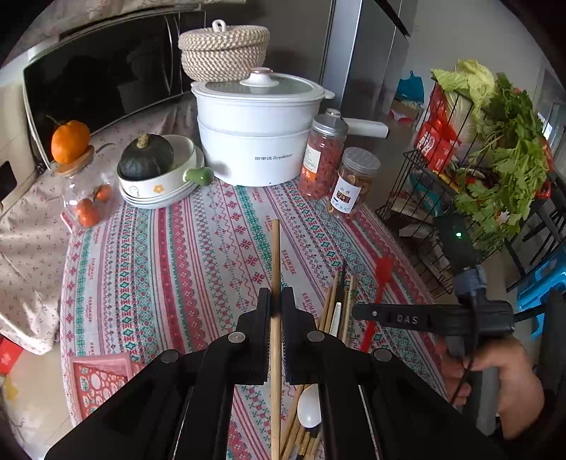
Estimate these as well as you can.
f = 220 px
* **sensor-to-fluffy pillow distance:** Fluffy pillow not found.
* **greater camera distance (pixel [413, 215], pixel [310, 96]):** Pixel [413, 215].
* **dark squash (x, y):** [158, 171]
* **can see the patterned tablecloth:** Yes.
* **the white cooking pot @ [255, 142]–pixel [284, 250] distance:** 6.9 in.
